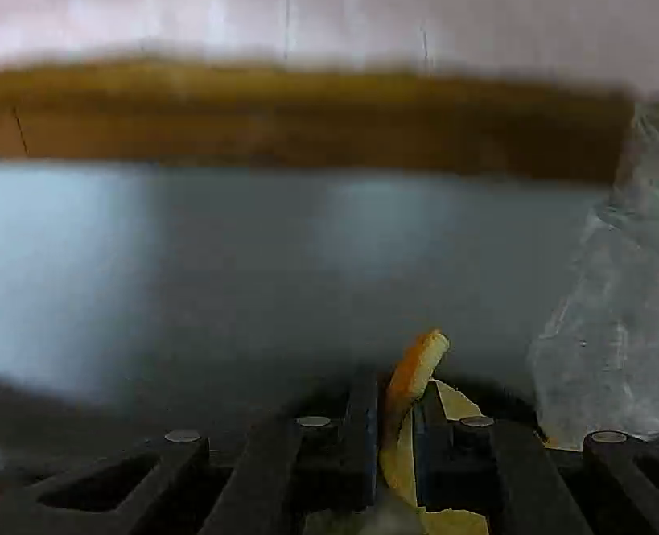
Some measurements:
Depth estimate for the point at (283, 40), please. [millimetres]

180 mm.

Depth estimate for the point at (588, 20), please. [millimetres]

214 mm.

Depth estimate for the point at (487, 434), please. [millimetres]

99 mm.

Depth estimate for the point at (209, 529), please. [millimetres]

69 mm.

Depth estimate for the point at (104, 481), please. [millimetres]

81 mm.

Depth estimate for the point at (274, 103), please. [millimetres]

197 mm.

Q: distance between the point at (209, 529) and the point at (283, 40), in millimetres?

152 mm.

